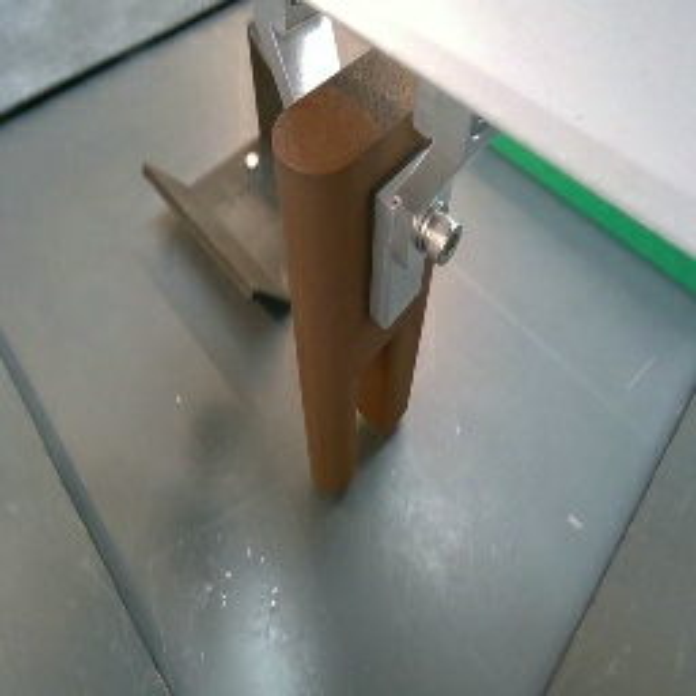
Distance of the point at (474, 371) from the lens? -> 26.5 cm.
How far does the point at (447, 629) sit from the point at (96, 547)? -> 17.9 cm.
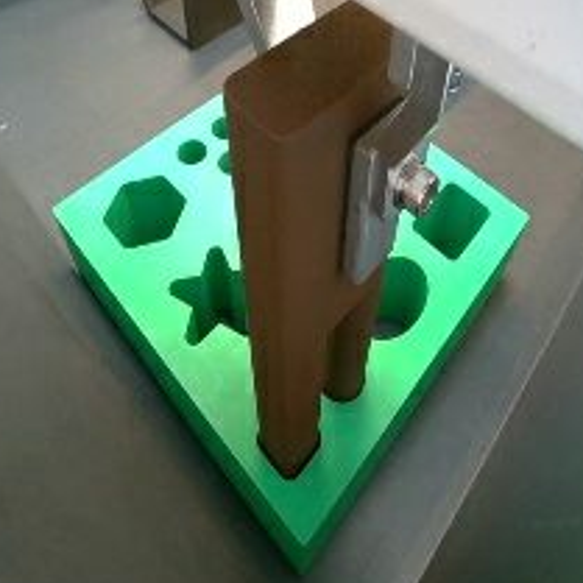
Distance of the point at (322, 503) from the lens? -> 20.3 cm.
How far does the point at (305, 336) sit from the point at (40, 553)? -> 11.0 cm.
